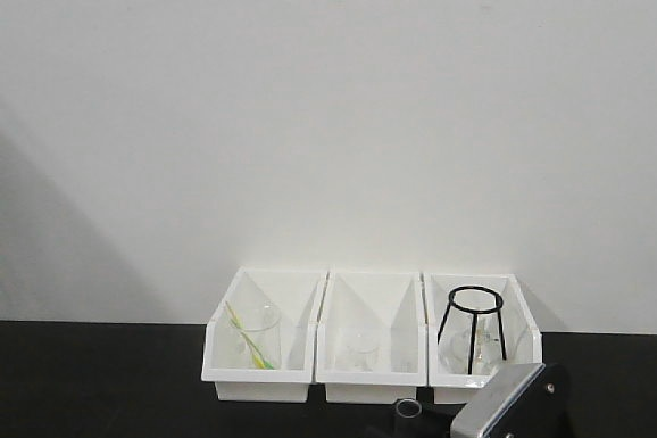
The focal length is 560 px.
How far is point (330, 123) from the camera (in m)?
0.861
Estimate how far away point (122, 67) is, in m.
0.842
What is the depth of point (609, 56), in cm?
80.7
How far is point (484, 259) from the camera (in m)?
0.936
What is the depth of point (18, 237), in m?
0.955
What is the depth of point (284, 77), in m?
0.836
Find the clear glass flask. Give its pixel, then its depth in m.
(487, 345), 0.861 m
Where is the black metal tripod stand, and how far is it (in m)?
(489, 308), 0.947 m
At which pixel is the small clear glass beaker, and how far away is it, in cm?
(363, 348), 92.7 cm
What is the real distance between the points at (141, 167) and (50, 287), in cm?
29.2
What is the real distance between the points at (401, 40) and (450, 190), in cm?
23.6
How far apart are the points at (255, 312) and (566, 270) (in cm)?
53.7
